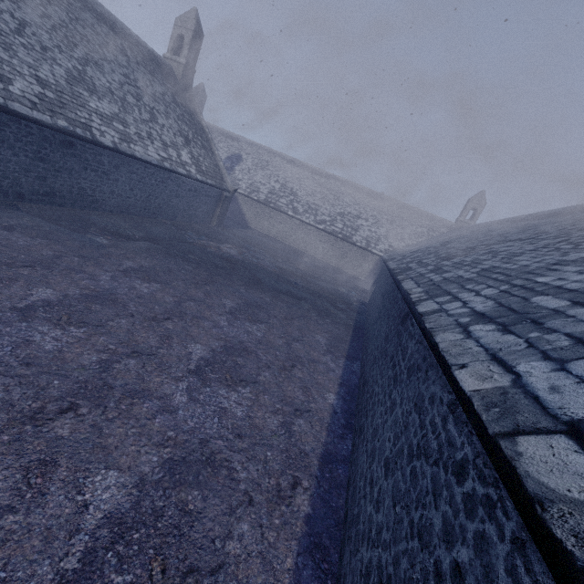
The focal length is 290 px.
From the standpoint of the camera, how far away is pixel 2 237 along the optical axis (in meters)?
7.50

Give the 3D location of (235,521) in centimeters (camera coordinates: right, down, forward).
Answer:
(-67, 275, 350)

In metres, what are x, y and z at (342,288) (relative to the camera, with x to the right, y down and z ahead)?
(3.51, -0.22, 20.23)

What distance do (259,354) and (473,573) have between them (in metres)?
5.99

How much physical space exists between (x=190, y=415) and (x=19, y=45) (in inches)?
549

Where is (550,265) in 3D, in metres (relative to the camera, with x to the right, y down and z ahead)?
(4.34, -0.44, 4.90)

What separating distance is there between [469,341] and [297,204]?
98.0ft

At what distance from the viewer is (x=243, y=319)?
8.87 metres

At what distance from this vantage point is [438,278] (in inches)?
281

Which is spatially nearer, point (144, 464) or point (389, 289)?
point (144, 464)

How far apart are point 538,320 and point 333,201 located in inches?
1226

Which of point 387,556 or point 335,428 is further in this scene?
point 335,428

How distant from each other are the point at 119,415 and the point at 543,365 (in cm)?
495

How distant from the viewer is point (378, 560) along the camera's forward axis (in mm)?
2689

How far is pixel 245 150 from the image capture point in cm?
3562

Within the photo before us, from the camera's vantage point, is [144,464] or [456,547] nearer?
[456,547]

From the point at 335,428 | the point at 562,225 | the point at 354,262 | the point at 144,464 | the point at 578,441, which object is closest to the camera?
the point at 578,441

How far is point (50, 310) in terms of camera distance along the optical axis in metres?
5.65

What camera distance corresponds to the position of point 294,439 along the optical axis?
514cm

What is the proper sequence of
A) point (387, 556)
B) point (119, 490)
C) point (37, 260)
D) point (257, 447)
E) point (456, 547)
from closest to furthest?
point (456, 547)
point (387, 556)
point (119, 490)
point (257, 447)
point (37, 260)

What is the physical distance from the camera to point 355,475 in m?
4.50

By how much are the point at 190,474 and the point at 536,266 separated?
645 centimetres

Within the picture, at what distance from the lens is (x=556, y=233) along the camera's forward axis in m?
8.34
